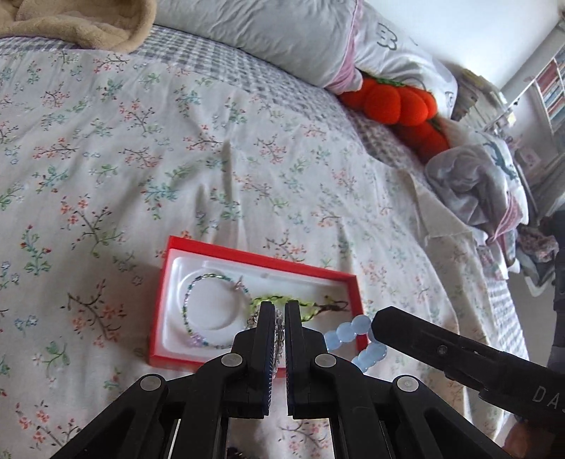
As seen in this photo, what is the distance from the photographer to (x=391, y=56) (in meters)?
0.67

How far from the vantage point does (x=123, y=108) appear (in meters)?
0.30

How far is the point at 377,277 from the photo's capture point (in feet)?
1.20

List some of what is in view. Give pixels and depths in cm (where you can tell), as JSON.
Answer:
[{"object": "clear bead bracelet", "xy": [278, 335]}, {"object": "pale blue bead bracelet", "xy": [356, 331]}, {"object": "orange plush pumpkin", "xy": [399, 102], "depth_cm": 67.5}, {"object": "thin multicoloured bead bracelet", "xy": [190, 303]}, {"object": "red box", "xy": [161, 311], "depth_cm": 16.1}]

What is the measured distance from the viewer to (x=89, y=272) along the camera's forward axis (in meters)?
0.17

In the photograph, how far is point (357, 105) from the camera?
73.3 cm

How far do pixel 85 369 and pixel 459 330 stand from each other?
0.56 meters

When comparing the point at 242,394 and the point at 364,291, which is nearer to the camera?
the point at 242,394

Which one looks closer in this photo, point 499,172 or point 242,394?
point 242,394

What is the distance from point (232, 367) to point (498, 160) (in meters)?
1.00

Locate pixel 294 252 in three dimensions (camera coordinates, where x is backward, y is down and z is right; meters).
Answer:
(-0.307, 0.018, 0.013)

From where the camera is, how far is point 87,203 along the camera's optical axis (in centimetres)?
20.3

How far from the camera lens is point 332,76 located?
613 mm

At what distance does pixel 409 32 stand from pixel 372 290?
1022mm

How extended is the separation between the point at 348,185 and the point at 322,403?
0.46m

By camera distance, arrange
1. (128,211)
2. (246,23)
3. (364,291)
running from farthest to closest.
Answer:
(246,23), (364,291), (128,211)

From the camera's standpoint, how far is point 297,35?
509mm

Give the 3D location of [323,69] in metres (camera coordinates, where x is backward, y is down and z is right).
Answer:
(-0.587, -0.455, 0.109)
